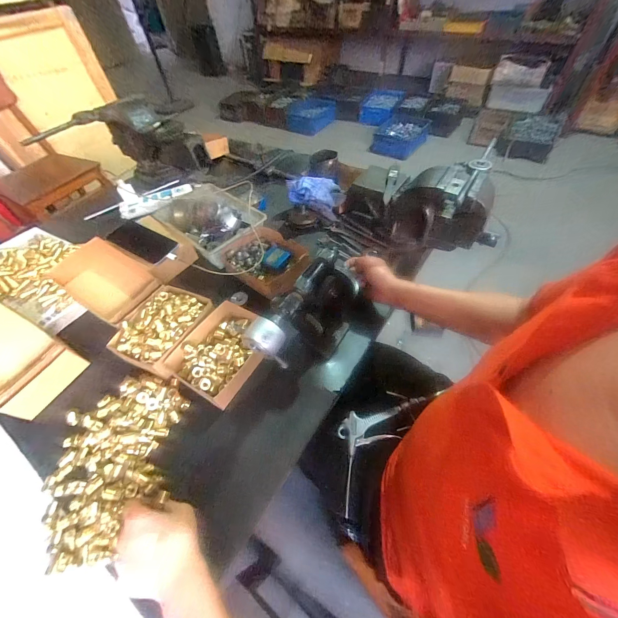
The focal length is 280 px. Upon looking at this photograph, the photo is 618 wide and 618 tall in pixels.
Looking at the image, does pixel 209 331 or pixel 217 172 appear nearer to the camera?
pixel 209 331

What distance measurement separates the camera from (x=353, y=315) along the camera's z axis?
55.7 centimetres

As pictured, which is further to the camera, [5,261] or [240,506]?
[5,261]

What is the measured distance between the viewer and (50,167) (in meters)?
1.455

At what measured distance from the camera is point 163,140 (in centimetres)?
84.4

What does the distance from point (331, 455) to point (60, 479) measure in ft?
1.387

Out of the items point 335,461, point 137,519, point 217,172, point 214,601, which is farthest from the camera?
point 217,172

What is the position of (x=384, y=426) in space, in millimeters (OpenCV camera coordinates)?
(145, 226, 533)

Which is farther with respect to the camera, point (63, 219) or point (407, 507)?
point (63, 219)

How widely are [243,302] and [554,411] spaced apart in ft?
1.678

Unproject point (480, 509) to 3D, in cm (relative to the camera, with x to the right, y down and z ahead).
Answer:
(12.3, 14.4, 19.7)

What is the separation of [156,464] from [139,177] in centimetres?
90.8

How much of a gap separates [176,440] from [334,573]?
69.9 cm

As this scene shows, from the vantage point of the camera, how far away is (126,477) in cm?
39.7

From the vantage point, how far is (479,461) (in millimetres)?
213

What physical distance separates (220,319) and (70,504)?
32.7 centimetres

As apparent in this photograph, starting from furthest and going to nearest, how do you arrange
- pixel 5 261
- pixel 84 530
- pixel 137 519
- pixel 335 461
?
pixel 5 261 → pixel 335 461 → pixel 84 530 → pixel 137 519

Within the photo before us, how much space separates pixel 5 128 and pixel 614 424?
7.719 ft

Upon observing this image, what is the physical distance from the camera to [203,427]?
44.3 centimetres

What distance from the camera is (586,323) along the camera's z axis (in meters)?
0.190

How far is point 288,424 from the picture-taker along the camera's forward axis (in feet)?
1.504

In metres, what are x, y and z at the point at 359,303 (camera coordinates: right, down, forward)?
(0.101, -0.011, 0.551)

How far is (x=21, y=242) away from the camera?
76.1 centimetres
